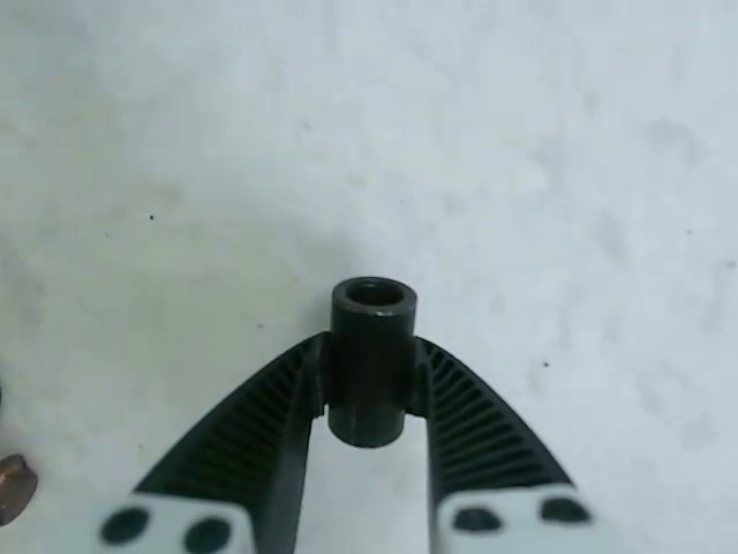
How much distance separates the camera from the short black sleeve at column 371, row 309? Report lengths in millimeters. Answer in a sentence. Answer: The range from the camera to the short black sleeve at column 371, row 309 is 111 mm.
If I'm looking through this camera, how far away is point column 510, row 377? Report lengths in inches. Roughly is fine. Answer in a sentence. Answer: The camera is separated from point column 510, row 377 by 6 in.
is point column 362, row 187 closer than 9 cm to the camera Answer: No
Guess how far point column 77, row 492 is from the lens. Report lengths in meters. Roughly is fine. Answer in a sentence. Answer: The z-distance from the camera to point column 77, row 492 is 0.16 m.
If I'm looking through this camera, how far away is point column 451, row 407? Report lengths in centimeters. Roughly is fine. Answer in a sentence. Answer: Point column 451, row 407 lies at roughly 10 cm from the camera.
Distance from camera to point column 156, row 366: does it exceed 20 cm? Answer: No
